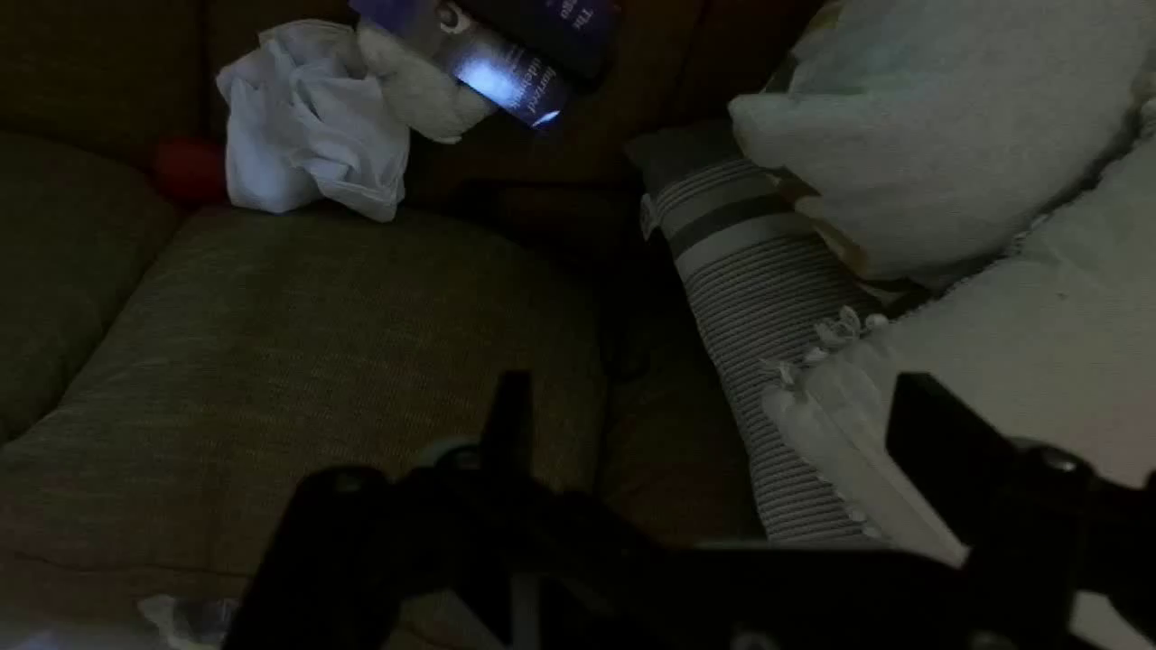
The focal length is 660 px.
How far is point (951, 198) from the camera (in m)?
0.47
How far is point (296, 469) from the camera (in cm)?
57.6
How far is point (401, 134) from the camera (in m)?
0.72
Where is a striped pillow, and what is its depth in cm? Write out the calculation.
Pixel: (750, 298)
Endpoints: (710, 358), (867, 293)
Size in pixels = sqrt((867 - 710)^2 + (358 - 293)^2) = 170 px
Actual size: about 15.9 cm
Depth = focal length * actual size / size in pixels = 660 * 15.9 / 170 = 61.7 cm
